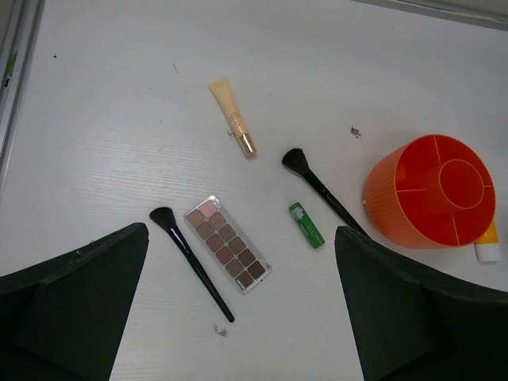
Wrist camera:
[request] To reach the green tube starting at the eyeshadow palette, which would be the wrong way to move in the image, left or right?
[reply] left
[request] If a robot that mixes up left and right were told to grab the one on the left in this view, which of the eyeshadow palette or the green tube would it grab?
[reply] the green tube
